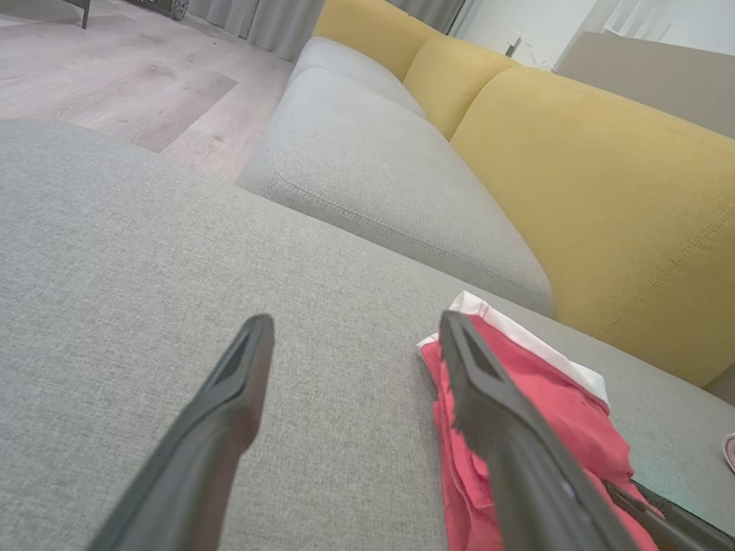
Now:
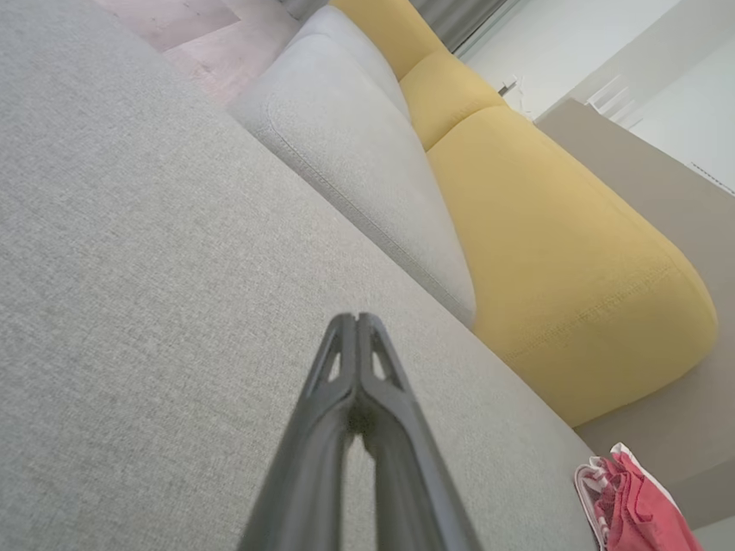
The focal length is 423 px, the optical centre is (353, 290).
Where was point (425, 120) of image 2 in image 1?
[439, 109]
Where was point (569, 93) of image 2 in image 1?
[581, 27]
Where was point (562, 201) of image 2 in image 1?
[610, 143]
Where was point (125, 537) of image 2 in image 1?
out of view
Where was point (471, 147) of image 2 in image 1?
[494, 120]
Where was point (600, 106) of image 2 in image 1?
[619, 28]
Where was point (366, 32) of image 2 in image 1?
[356, 47]
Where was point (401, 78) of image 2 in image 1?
[404, 78]
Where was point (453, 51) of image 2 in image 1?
[447, 32]
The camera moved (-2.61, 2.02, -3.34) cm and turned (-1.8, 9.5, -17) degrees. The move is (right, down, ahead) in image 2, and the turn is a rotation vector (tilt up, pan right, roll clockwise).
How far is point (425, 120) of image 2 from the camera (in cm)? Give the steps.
In image 1: (439, 109)
Lens distortion: small
Without the rotation = (439, 109) rotated by (1.8, -9.5, 17) degrees = (419, 121)
Parallax in x = 419 - 425 = -6 px, too small to triangulate
Estimated depth ≈ 183.9 cm
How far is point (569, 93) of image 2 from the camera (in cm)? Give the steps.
In image 1: (581, 27)
Lens distortion: too large to triangulate
Estimated depth ≈ 177.4 cm
